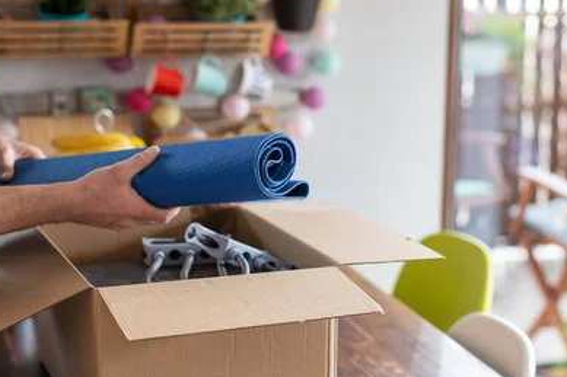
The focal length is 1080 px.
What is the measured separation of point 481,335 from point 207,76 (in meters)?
1.38

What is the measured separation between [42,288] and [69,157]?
0.78 ft

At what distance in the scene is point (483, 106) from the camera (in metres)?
3.44

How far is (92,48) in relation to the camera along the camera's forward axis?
9.81ft

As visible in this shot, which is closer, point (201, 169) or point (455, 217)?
point (201, 169)

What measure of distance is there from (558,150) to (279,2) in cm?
99

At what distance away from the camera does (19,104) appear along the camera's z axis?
10.1 feet

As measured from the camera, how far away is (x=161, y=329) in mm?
1260

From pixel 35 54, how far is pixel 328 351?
176 centimetres

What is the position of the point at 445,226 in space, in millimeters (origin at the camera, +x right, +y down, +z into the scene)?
(531, 124, 3530)

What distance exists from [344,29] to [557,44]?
65 centimetres

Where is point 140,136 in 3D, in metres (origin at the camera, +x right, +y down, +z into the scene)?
(-0.42, -0.16, 3.20)

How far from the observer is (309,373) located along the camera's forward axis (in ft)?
4.81

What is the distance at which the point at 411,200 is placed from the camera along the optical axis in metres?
3.52

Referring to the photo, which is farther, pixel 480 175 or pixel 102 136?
pixel 480 175

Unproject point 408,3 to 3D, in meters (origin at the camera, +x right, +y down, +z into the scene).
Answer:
(0.39, -0.58, 3.38)

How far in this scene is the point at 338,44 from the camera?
11.0 ft

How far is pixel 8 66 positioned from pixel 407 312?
1.54 m

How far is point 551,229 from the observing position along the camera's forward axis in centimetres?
337

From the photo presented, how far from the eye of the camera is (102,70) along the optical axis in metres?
3.14

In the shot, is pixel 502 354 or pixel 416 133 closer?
pixel 502 354

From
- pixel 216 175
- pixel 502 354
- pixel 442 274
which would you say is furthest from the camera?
pixel 442 274

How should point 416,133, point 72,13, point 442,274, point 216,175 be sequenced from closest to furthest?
point 216,175 → point 442,274 → point 72,13 → point 416,133
